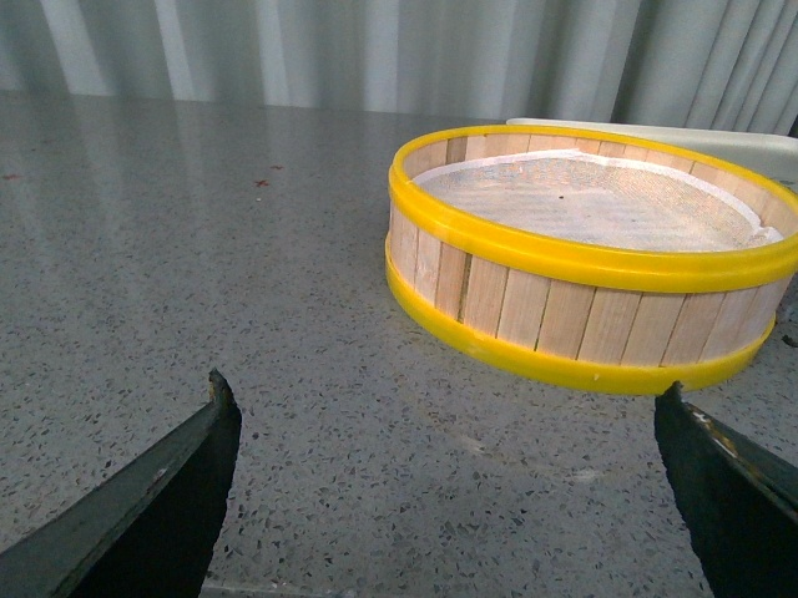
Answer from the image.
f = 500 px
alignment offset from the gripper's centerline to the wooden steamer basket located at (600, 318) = 7.3 cm to the right, 3.6 cm down
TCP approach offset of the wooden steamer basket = 9.5 cm
